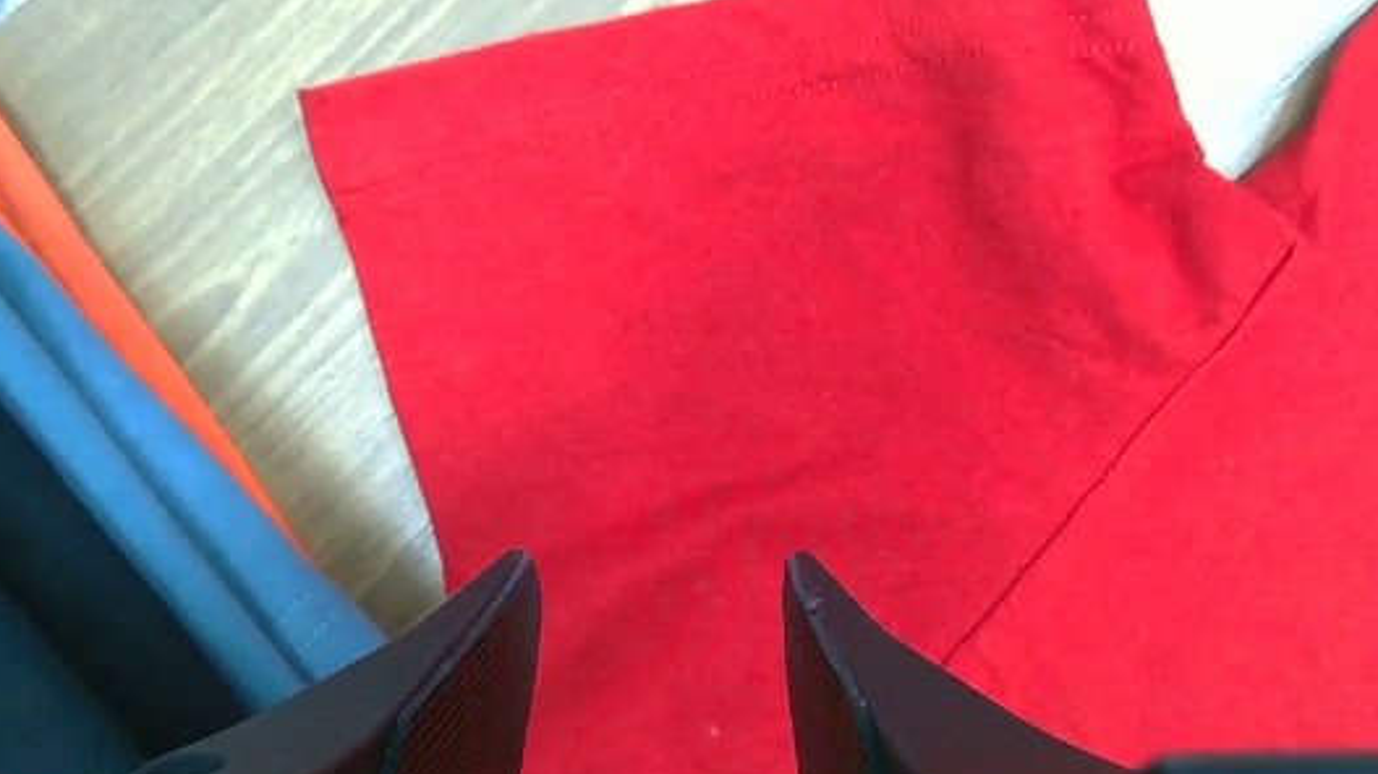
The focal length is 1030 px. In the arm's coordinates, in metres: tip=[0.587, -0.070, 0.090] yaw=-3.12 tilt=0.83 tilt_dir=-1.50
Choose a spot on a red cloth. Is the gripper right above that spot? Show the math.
Red cloth: at (861, 265)
Where the gripper would land: (688, 506)
Error right in the picture ≈ 0.036 m
Error up in the picture ≈ 0.049 m
Picture right, in the arm's axes = (cos(yaw), sin(yaw)) = (cos(-3.12), sin(-3.12)) = (-1.000, -0.022)
Picture up, in the arm's axes = (-sin(yaw), cos(yaw)) = (0.022, -1.000)
Move = error right * picture right + error up * picture up = 0.036 * (-1.000, -0.022) + 0.049 * (0.022, -1.000) = (-0.035, -0.050) m
New position = tip + move = (0.587, -0.070) + (-0.035, -0.050) = (0.552, -0.120) m
Length of the move = sqrt((-0.035)^2 + (-0.050)^2) = 0.061 m
Lined up (within 0.02 m)? 0.061 >= 0.02, so no
